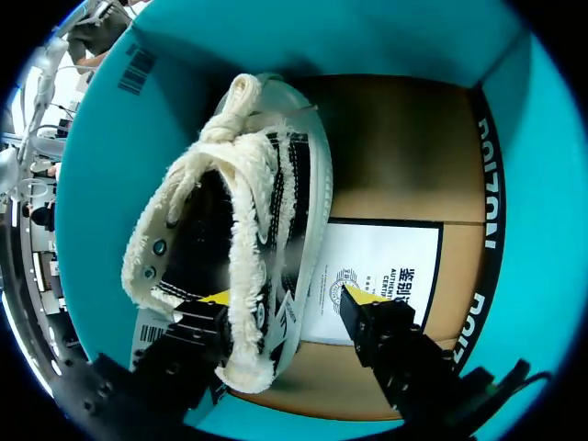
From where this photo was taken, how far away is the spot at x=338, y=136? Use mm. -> Roughly 151 mm.
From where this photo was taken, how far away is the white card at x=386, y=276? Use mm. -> Roughly 140 mm.
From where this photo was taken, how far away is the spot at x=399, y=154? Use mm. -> Roughly 136 mm.
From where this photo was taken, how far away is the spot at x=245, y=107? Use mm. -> Roughly 86 mm.
